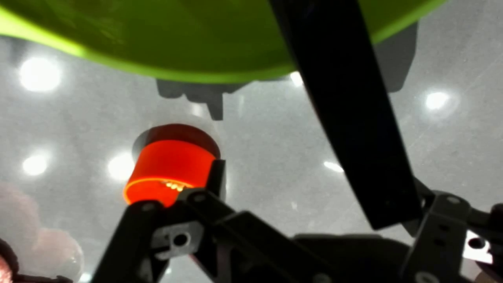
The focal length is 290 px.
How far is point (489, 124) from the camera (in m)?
0.224
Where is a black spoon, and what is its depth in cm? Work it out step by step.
Location: (353, 118)
Edge pixels: (319, 119), (386, 91)
Size in the image = √((386 − 319)² + (119 − 91)²) = 73 px
Actual size ≈ 1.9 cm
Distance = focal length × actual size ÷ size in the image = 290 × 1.9 ÷ 73 = 7.5 cm
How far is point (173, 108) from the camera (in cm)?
19.4
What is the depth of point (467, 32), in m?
0.178
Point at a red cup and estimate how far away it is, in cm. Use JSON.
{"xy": [173, 165], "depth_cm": 17.7}
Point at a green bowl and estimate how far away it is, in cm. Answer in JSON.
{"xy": [177, 50], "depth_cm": 9.7}
